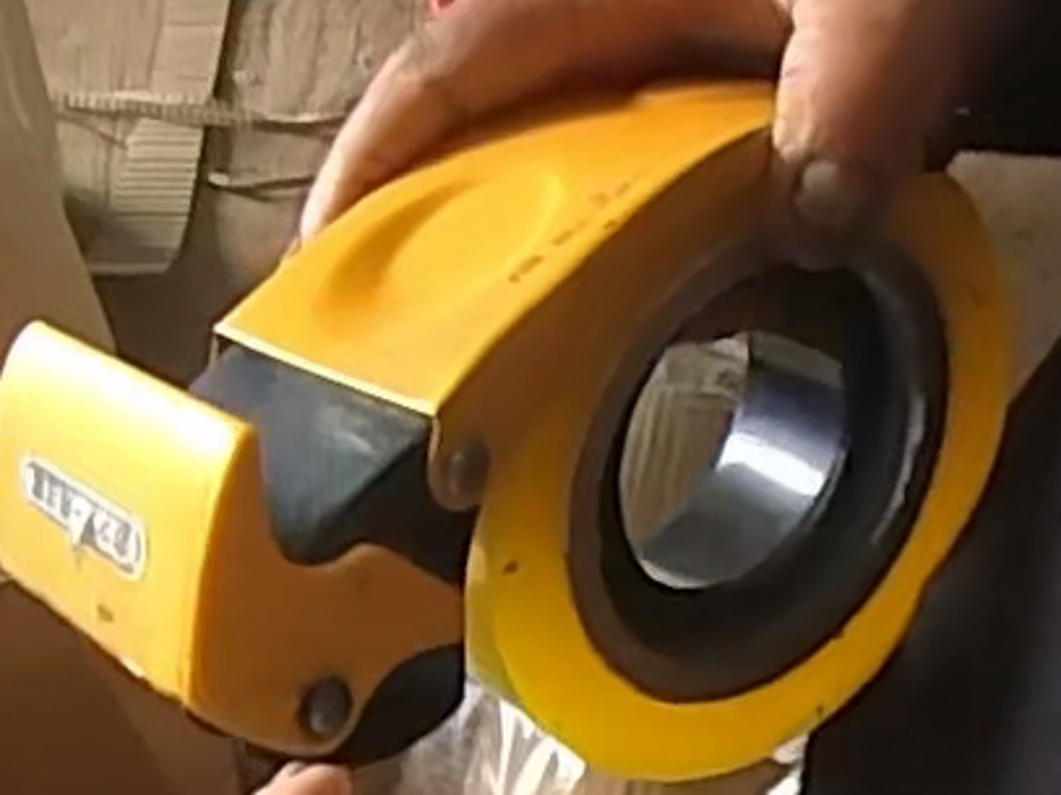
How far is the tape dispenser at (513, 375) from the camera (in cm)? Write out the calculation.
Opposite edges: (32, 597), (976, 206)
Real span: about 17.3 cm
Span in the image = sqrt((976 - 32)^2 + (597 - 206)^2) = 1022 px
Focal length: about 1630 px
Depth = focal length * real span / span in the image = 1630 * 17.3 / 1022 = 27.6 cm
